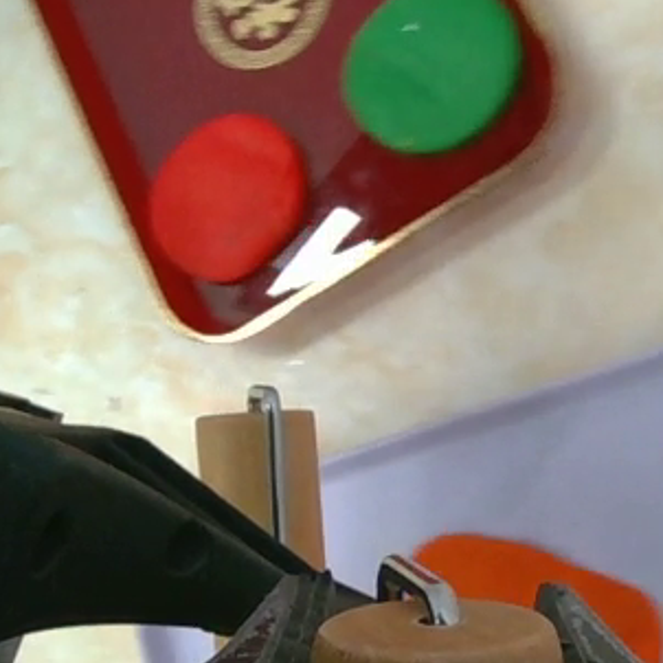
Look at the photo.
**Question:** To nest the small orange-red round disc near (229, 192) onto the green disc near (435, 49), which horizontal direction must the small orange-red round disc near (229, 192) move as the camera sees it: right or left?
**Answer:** Right

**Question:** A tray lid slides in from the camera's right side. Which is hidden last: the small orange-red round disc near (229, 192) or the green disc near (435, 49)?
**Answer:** The small orange-red round disc

